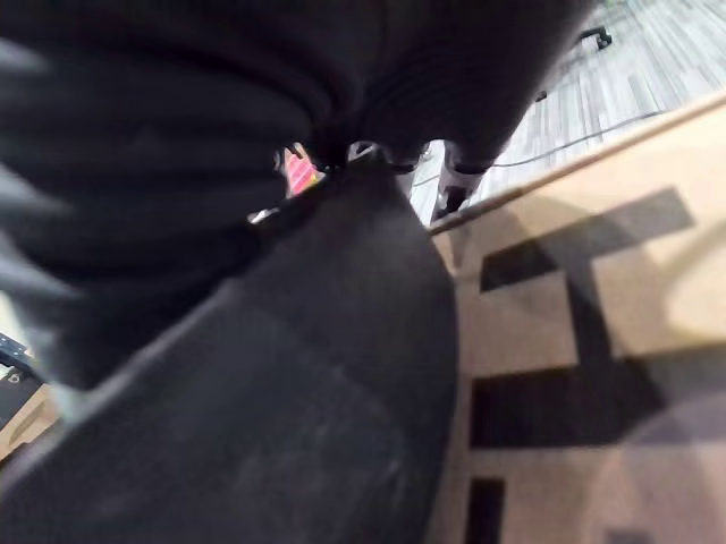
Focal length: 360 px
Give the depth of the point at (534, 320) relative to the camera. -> 8.9 centimetres.
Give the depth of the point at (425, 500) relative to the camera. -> 7.8 centimetres.
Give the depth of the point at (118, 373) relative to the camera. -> 5.8 centimetres.
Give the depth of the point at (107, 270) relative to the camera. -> 5.2 centimetres.
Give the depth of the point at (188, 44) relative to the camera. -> 4.4 centimetres.
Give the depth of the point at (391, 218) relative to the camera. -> 10.2 centimetres.
